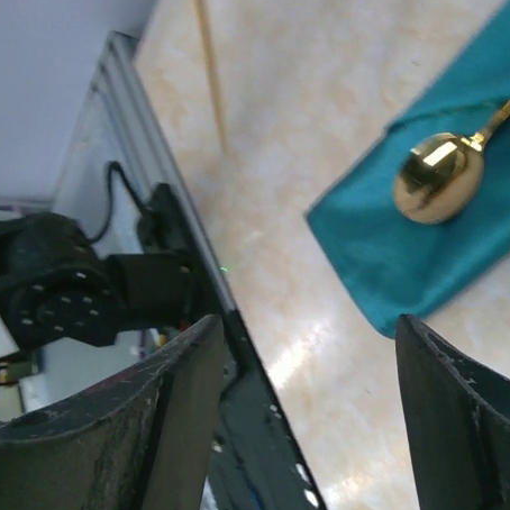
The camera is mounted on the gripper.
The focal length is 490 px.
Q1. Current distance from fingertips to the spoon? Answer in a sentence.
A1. It measures 11.1 cm.

